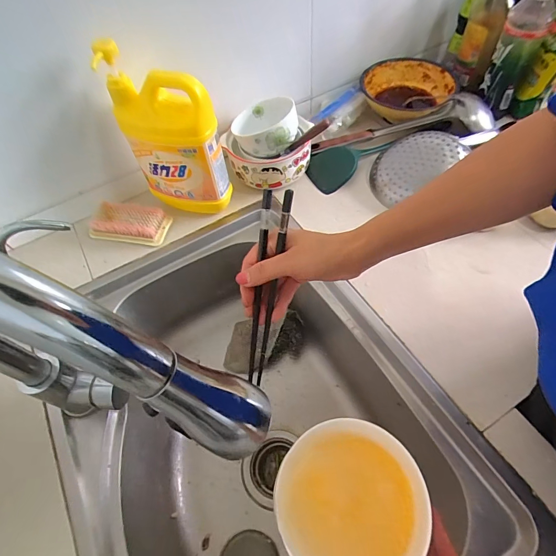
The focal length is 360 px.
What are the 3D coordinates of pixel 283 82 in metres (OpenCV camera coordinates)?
(0.016, -0.581, 1.059)

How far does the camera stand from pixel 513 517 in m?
0.36

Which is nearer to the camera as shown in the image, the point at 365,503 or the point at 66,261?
the point at 365,503

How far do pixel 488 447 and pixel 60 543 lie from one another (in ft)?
1.57

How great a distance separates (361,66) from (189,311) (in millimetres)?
681

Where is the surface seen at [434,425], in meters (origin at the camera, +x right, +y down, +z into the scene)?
(0.184, 0.173, 0.419)

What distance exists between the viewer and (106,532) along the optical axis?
0.40 m

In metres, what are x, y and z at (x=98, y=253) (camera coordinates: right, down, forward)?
(-0.290, -0.039, 0.577)

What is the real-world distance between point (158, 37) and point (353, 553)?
32.07 inches

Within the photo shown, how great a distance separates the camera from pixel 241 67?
0.92m

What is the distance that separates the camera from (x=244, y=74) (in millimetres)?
958

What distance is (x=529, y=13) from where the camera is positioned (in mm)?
566

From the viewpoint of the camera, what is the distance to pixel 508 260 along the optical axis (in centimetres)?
51.0

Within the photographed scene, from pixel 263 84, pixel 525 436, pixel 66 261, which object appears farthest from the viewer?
pixel 263 84

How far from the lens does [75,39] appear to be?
0.66 m

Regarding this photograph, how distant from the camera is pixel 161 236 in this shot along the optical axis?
0.58 metres

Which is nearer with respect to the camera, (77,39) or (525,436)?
(525,436)

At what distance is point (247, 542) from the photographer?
505 mm

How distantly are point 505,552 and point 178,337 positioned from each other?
0.55 m

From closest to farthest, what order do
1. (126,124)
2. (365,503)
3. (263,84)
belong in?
(365,503) < (126,124) < (263,84)

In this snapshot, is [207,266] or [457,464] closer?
[457,464]

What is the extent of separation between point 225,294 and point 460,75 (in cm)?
61.4

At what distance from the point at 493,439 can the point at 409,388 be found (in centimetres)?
9.8
